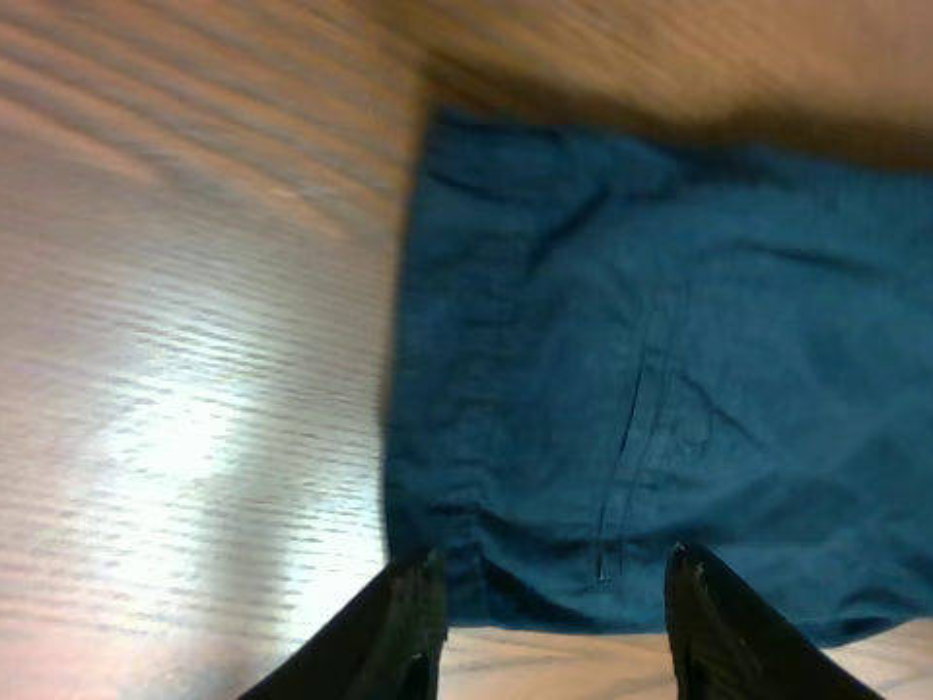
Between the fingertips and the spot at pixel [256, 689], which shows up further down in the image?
the spot at pixel [256, 689]
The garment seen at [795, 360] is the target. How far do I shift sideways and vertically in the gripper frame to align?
right by 11.8 cm, then down by 6.8 cm
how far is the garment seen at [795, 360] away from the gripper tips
24.7 cm
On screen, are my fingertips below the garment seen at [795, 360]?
yes
